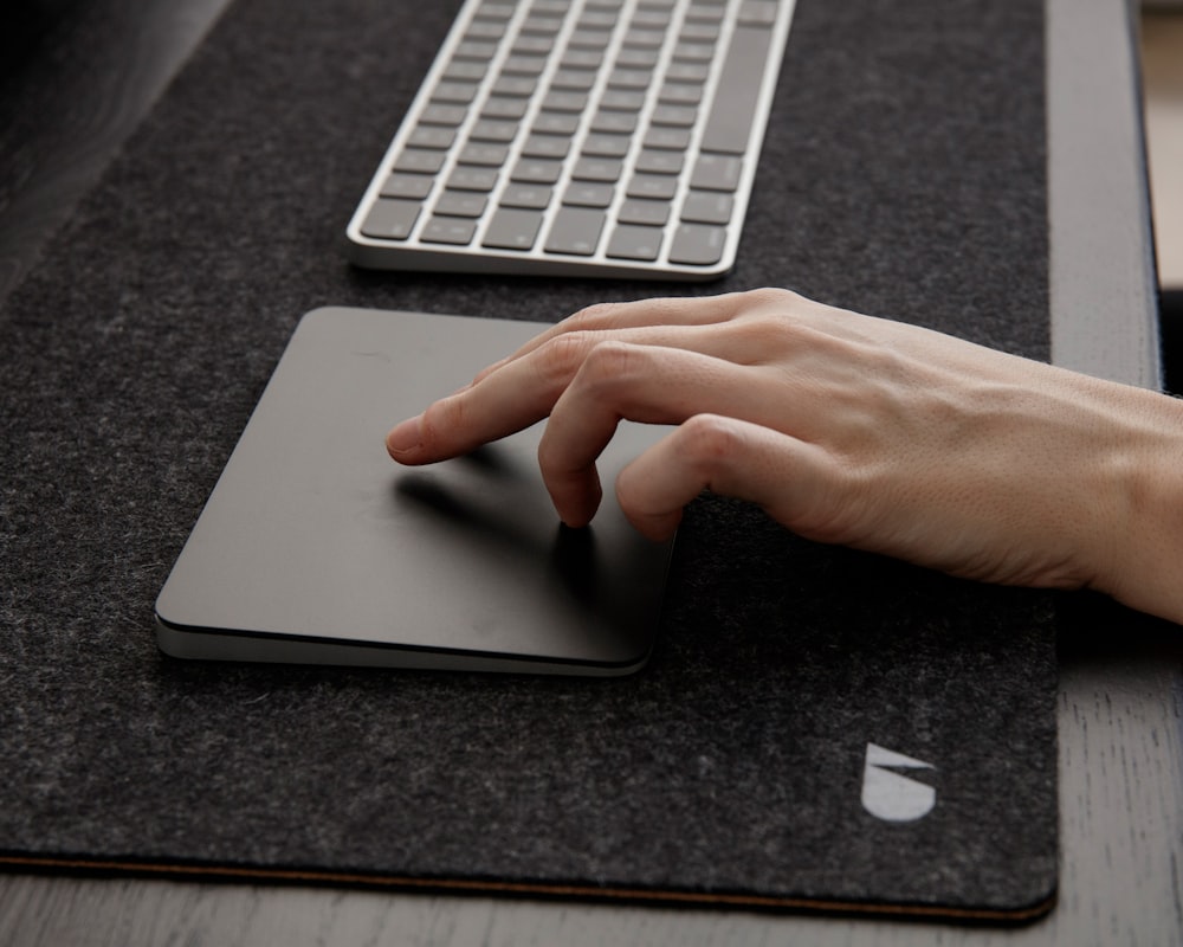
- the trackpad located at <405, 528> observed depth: 48.7 cm.
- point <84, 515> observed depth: 50.9 cm.
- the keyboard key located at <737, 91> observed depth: 66.4 cm.
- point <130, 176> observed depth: 64.0 cm.
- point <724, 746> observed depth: 44.6 cm.
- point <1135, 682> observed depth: 46.8 cm.
